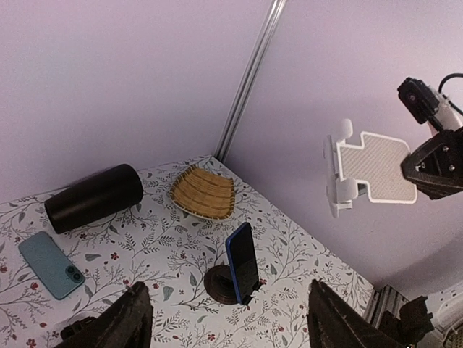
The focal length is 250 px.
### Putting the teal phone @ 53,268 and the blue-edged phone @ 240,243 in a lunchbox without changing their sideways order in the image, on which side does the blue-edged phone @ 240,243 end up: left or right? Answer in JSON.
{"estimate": "right"}

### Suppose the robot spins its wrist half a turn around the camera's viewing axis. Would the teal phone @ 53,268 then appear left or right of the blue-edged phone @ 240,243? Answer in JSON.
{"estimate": "right"}

